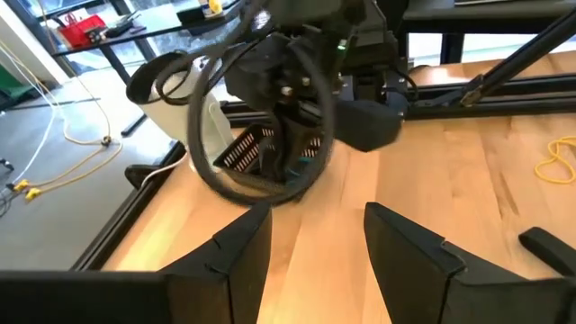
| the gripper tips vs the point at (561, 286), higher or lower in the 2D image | higher |
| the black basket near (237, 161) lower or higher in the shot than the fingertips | higher |
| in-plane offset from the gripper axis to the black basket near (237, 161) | 10 cm left and 11 cm down |
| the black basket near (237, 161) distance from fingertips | 39 cm |
